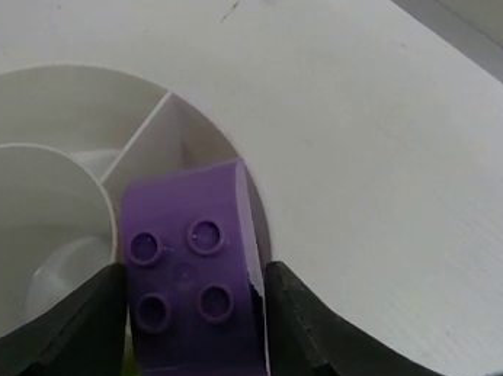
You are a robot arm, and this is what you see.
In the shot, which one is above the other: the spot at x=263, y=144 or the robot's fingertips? The spot at x=263, y=144
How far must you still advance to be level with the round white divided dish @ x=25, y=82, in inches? 3.3 inches
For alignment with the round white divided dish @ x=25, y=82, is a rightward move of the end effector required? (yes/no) No
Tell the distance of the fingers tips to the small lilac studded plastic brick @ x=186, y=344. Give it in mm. 19 millimetres
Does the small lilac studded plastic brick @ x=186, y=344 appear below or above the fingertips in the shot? Below
